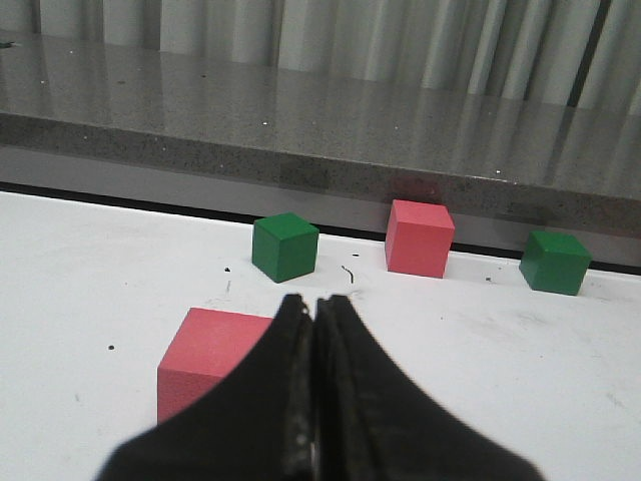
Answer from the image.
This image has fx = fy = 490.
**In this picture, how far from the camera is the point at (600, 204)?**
21.8 in

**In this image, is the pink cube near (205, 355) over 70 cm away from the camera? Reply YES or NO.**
NO

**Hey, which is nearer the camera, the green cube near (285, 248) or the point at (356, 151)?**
The green cube near (285, 248)

